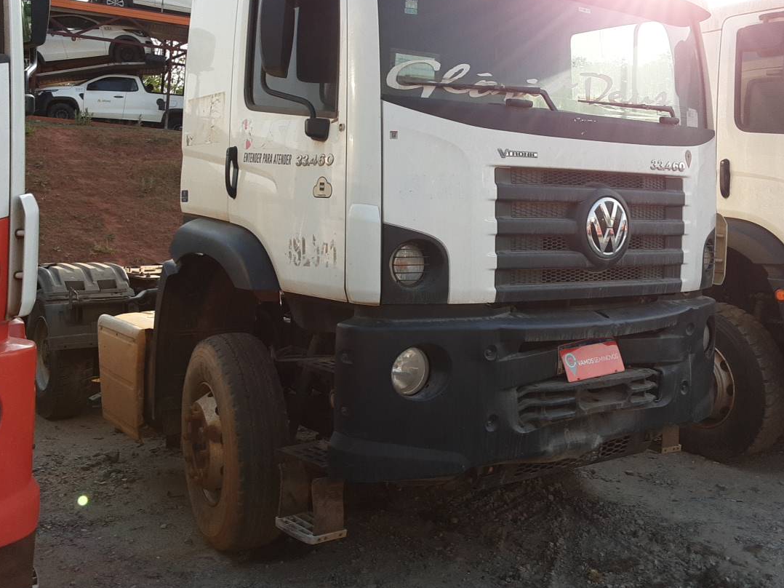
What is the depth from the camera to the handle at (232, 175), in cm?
423.0
